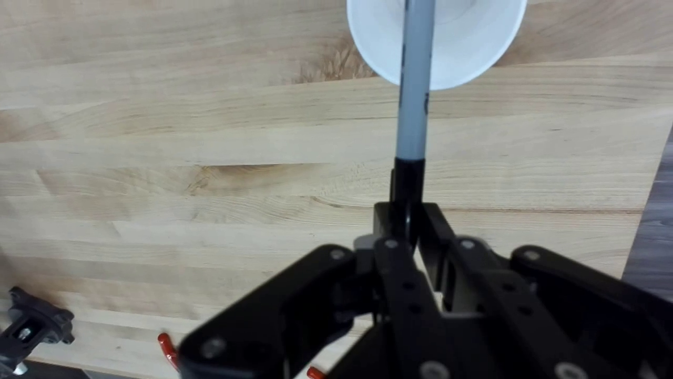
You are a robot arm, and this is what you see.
(1) delta depth the surface at [518, 88] vs the surface at [487, 356]?
Solution: The surface at [518, 88] is 231 millimeters farther back.
(2) For this image, determine the depth of the surface at [517, 319].
Solution: It's about 86 millimeters away.
(3) Give the depth of the surface at [354, 83] relative to the camera.
Solution: 345 millimeters or so.
(4) I need to know: is the surface at [113, 88] over 300 millimeters from the camera? (yes/no)
Solution: Yes.
